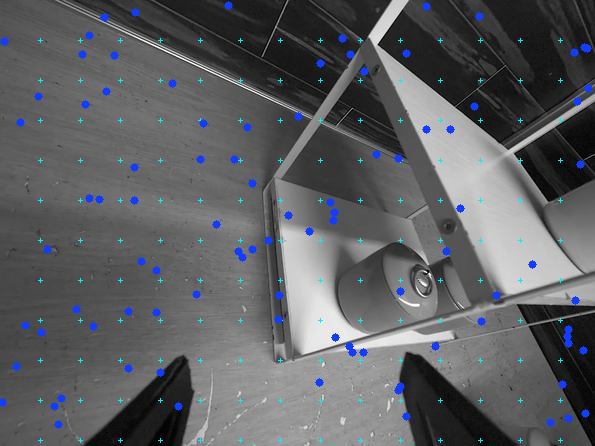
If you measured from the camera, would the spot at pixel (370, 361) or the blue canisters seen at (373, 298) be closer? blue canisters seen at (373, 298)
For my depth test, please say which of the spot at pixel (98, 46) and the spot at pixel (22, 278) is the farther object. spot at pixel (98, 46)
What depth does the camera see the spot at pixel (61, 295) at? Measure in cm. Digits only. 18.6
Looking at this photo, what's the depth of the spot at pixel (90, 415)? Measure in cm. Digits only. 16.5
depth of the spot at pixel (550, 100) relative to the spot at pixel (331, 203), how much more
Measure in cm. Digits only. 26.1
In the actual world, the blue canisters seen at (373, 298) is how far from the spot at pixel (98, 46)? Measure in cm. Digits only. 43.4
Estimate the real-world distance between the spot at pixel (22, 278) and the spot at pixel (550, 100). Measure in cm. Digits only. 97.8
